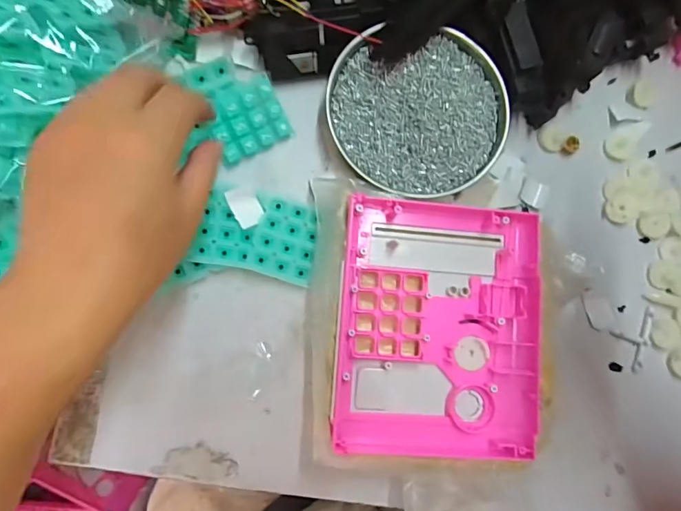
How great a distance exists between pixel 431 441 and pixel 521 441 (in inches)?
2.30

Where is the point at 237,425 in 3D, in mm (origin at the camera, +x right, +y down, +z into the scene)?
(-73, 120, 292)

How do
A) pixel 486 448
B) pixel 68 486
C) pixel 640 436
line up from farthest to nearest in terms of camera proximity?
pixel 68 486 → pixel 640 436 → pixel 486 448

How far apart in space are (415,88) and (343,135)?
6.8 centimetres

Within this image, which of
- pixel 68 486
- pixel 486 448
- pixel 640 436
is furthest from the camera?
pixel 68 486

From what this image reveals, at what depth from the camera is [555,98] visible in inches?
12.73

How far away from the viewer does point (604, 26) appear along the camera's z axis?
1.040 ft

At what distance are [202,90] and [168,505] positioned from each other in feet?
1.094

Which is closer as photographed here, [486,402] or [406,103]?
[486,402]

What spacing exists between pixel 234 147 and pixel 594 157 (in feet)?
0.957

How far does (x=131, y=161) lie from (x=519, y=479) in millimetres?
331

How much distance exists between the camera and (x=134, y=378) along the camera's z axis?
290 millimetres

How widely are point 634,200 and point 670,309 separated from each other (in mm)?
92

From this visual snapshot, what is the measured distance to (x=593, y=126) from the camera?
34.8cm

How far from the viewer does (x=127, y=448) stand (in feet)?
0.930

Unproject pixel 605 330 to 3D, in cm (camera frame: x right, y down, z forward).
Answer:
(21.0, 5.9, 32.7)

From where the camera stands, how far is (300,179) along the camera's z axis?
1.044 ft

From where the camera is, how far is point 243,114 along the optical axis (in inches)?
11.66

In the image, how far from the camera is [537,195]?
325 millimetres

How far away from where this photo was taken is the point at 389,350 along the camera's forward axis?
0.282m

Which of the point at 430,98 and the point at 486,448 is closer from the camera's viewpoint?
the point at 486,448

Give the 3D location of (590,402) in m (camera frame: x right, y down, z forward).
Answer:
(0.193, 0.114, 0.319)
